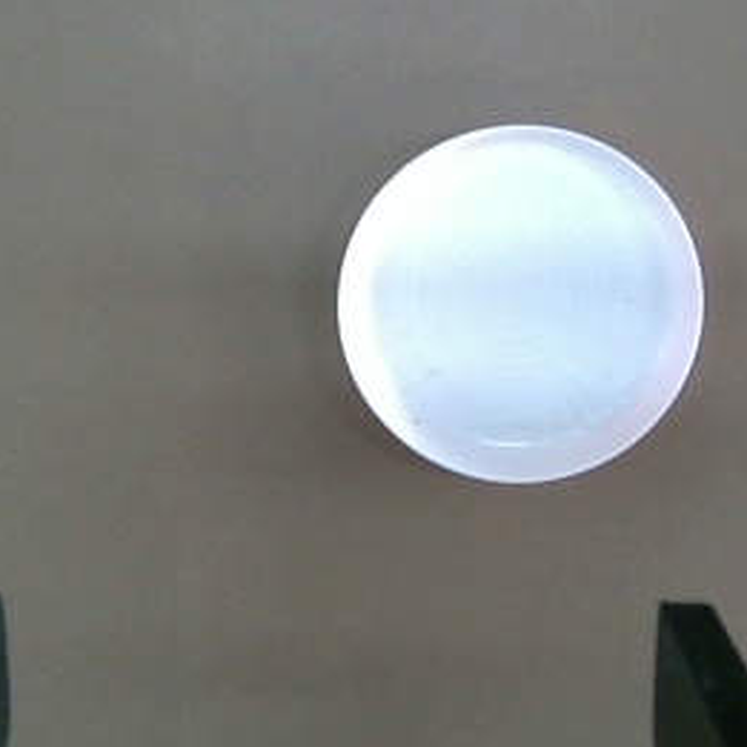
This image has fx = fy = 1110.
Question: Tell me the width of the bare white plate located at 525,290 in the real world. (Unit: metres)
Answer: Approximately 0.186 m.

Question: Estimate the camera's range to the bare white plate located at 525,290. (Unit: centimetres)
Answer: Approximately 57.5 cm.

